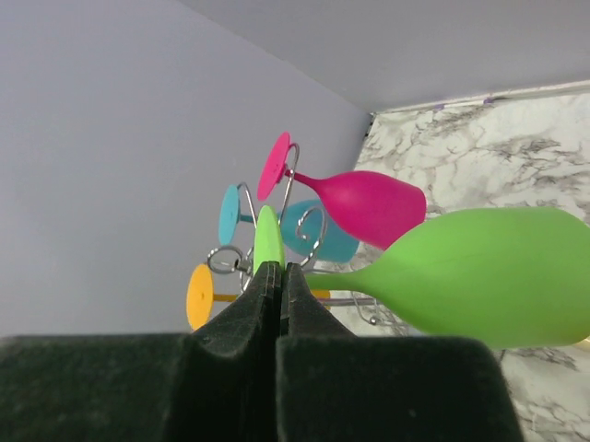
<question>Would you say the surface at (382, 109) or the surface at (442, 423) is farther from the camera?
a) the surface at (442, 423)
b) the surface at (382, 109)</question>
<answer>b</answer>
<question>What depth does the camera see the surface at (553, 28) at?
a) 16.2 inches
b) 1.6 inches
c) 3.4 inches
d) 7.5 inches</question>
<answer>a</answer>
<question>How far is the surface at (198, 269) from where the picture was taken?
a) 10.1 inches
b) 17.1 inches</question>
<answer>b</answer>
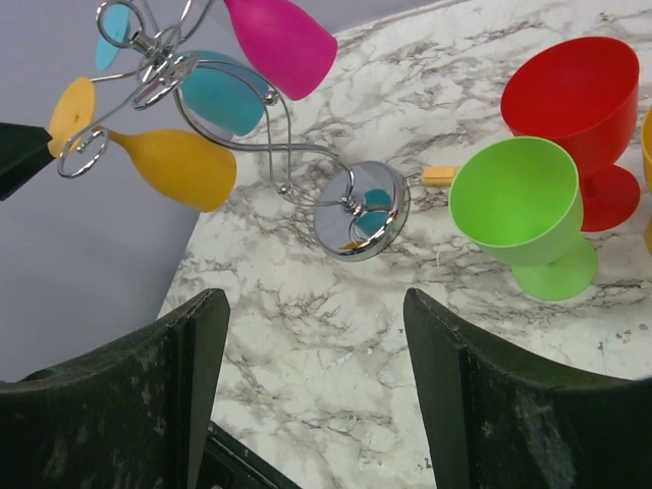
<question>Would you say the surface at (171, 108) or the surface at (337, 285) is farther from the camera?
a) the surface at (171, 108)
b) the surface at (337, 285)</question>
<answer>a</answer>
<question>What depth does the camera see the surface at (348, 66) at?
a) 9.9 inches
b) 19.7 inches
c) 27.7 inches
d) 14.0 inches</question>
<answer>c</answer>
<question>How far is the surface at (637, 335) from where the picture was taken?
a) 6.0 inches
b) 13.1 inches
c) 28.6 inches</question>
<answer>b</answer>
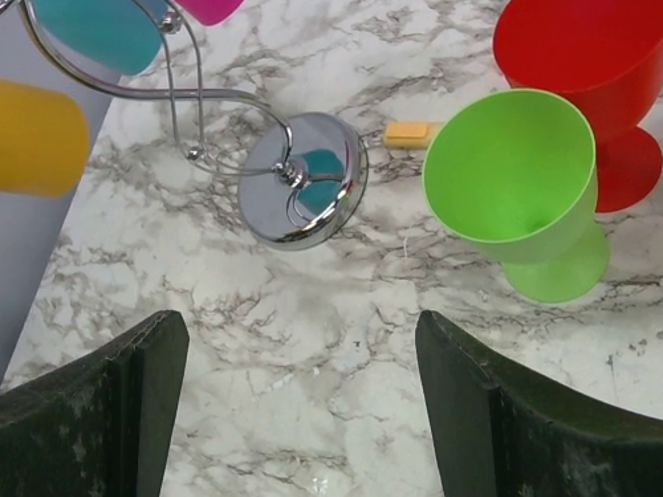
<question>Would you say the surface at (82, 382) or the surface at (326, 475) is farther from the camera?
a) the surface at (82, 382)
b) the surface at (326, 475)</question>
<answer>b</answer>
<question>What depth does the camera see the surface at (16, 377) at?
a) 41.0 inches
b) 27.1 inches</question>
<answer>b</answer>
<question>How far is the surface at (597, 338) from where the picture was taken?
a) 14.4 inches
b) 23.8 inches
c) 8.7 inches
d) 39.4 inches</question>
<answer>a</answer>
